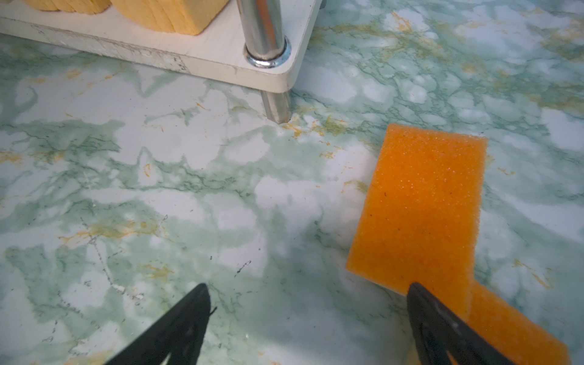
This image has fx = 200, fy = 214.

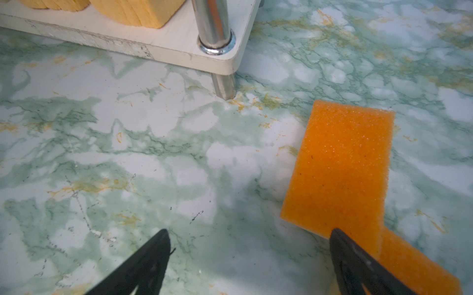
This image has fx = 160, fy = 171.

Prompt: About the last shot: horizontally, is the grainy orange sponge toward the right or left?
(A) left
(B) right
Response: B

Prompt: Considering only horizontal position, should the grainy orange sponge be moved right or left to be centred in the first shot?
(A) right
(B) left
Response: B

